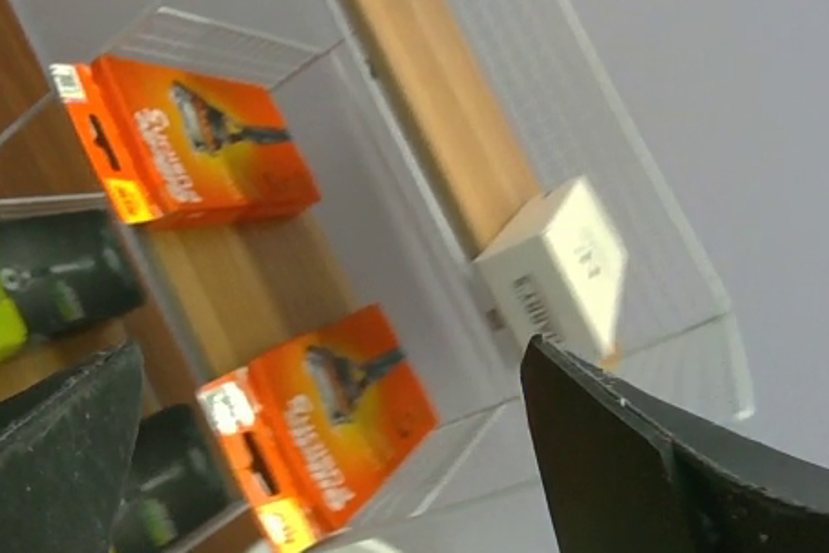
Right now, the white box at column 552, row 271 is sixteen centimetres from the gripper tips.
